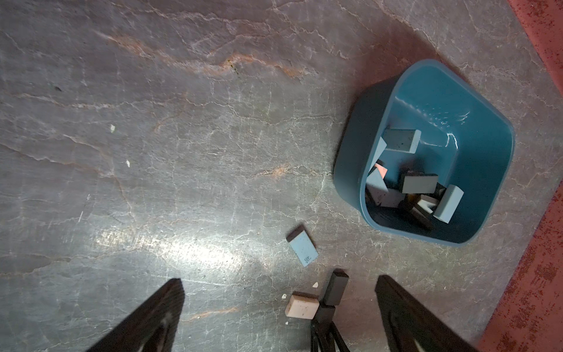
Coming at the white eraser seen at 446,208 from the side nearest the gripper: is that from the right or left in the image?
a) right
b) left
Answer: b
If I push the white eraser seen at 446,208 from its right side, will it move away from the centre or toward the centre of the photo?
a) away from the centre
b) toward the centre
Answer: b
